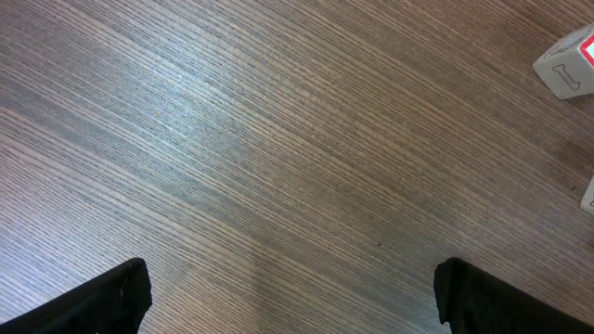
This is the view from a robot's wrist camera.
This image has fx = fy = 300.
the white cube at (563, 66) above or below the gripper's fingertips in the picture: Above.
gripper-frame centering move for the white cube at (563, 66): Right by 15.7 cm, then up by 4.9 cm.
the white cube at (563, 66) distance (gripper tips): 19.9 cm.
